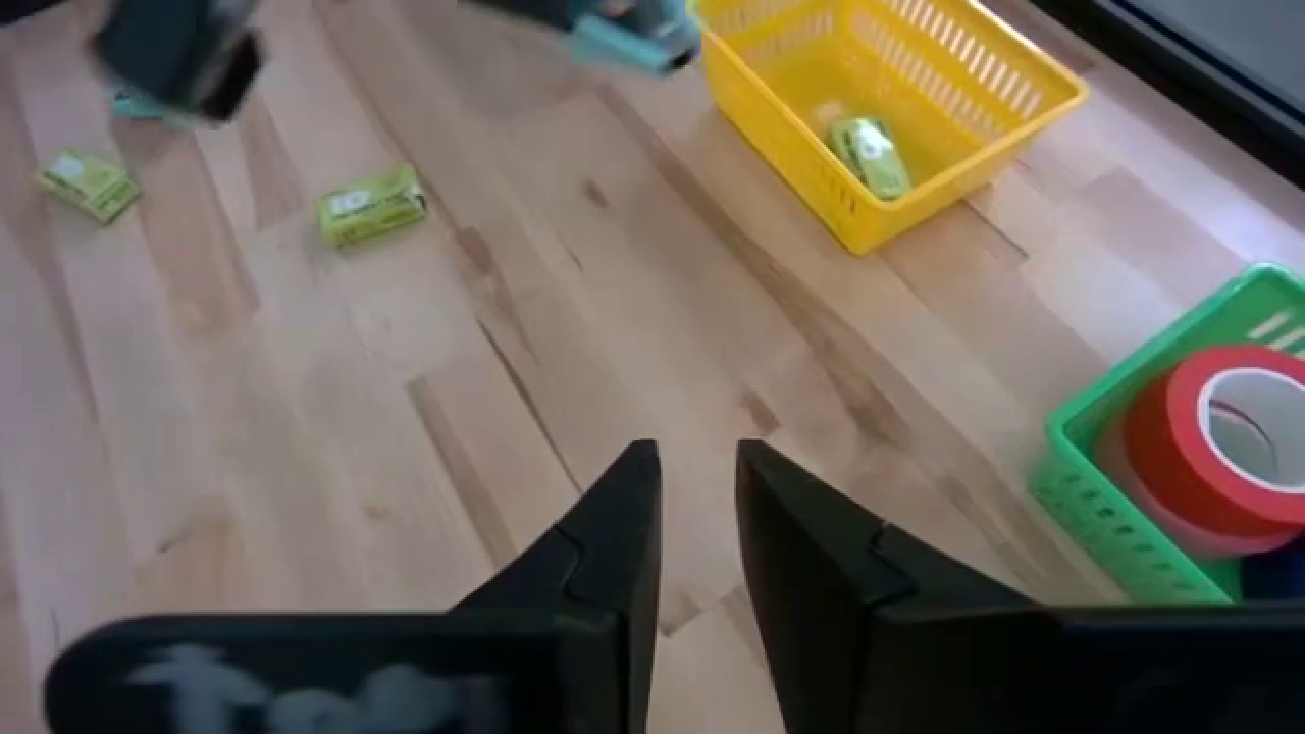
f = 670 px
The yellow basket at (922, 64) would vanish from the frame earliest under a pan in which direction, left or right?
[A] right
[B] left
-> [B]
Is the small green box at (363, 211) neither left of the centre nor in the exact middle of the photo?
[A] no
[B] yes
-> [A]
